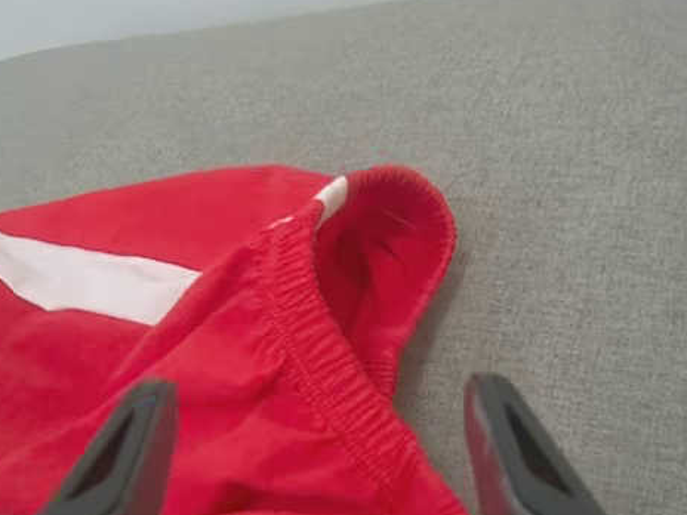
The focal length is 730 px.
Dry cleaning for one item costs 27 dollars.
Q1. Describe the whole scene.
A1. A red piece of fabric with a white stripe and ribbed edging lies crumpled on a plain grey textured surface. Two dark, blurry gripper fingers reach in from the bottom of the photo, and a pale strip shows at the top left.

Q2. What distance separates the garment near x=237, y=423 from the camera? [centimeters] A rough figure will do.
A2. 21 cm

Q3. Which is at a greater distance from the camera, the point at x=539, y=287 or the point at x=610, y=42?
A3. the point at x=610, y=42

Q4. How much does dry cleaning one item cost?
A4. 27 dollars

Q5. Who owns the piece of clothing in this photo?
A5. The photo doesn't show who owns it, so I can't tell.

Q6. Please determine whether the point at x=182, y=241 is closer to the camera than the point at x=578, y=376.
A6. no

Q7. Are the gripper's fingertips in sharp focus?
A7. No, the fingertips near the bottom of the photo look blurry.

